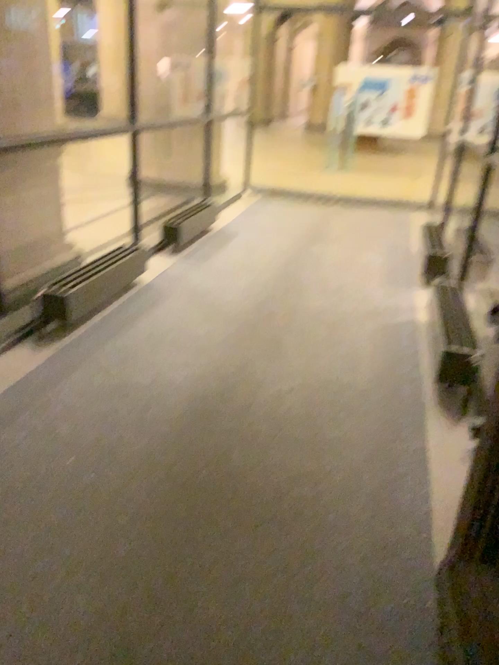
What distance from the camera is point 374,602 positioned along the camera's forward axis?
181 cm

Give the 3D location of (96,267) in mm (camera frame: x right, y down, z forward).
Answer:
(-1091, -413, 3951)

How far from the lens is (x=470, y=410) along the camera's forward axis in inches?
115

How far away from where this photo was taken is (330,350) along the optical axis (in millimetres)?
3553

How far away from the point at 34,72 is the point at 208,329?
2.10 meters

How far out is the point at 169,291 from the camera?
14.3ft

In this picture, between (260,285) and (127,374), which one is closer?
(127,374)

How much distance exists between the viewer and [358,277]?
16.1 feet

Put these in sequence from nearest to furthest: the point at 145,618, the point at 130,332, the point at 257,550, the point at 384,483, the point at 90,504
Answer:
the point at 145,618, the point at 257,550, the point at 90,504, the point at 384,483, the point at 130,332

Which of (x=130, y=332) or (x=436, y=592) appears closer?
(x=436, y=592)

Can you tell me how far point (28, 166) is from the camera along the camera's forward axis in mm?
3912

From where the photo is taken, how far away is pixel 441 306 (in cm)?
360

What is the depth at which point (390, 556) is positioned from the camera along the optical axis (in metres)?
2.00

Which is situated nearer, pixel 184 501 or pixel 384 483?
pixel 184 501

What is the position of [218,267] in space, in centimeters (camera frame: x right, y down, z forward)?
(-27, -52, 495)

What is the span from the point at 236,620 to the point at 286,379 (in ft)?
5.22

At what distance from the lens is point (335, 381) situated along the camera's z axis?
3174mm

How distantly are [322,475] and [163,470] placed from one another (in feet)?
2.25

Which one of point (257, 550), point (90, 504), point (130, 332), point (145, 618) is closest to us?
point (145, 618)

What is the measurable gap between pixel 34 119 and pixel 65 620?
3.24 m

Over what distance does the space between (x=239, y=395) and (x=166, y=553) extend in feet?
3.75

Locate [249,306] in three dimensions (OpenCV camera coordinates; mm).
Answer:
(8, -141, 4164)

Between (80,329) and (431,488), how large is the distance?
2335mm
